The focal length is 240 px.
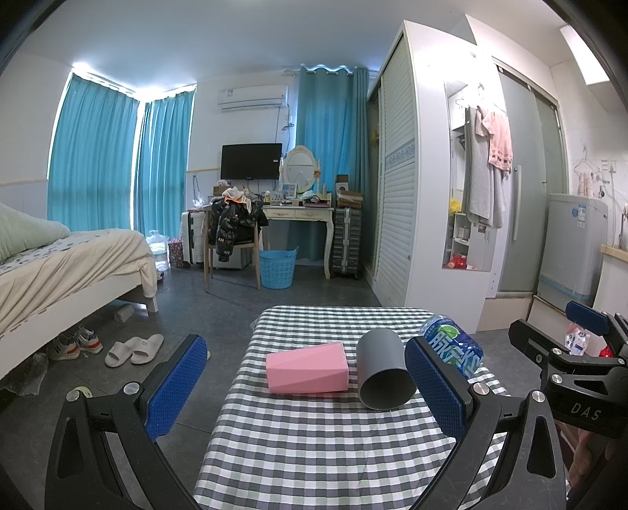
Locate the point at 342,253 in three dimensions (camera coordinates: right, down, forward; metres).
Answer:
(0.375, -0.153, 2.393)

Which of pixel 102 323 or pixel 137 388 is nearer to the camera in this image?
pixel 137 388

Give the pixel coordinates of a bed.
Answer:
[59, 267]

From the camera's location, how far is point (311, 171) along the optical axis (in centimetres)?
252.5

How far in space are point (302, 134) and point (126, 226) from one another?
8.955ft

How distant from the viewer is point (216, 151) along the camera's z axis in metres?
2.60

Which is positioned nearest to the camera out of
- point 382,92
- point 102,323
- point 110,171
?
point 102,323

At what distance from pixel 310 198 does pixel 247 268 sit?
1.01m

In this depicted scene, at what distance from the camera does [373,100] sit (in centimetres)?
218.4

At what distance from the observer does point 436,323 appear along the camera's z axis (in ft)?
1.10

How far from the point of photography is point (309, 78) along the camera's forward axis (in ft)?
7.43

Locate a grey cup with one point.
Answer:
[385, 371]

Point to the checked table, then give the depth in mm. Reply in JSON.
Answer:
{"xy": [322, 443], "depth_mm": 204}

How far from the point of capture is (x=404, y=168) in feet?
4.39

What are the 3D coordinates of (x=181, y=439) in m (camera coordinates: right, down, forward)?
(-0.426, 0.589, 0.596)

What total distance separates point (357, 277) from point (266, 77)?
2712 millimetres

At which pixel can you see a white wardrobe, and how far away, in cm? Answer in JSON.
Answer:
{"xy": [420, 188], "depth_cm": 111.4}

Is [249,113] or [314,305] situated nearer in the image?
[314,305]

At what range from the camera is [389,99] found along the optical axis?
1533mm

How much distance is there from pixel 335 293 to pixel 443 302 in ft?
3.20

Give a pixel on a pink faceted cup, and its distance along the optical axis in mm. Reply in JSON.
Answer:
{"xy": [308, 368], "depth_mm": 265}

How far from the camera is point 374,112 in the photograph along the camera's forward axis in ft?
7.35
